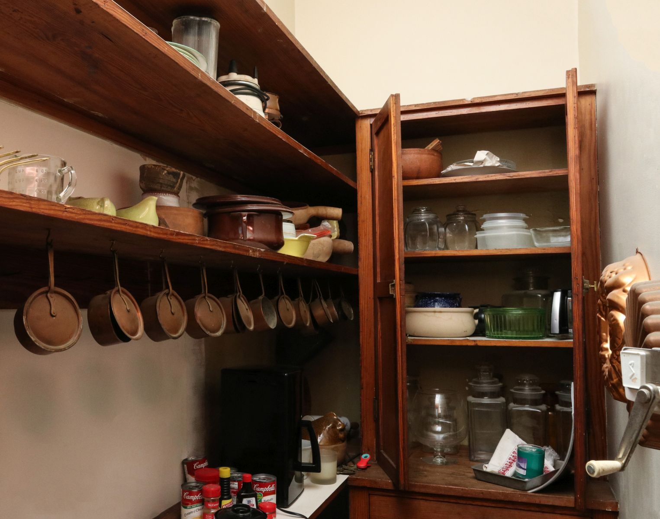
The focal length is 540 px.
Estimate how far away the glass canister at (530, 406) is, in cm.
202.5
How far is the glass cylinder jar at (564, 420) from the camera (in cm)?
195.9
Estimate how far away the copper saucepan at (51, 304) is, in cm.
92.2
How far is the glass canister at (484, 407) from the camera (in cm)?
210.0
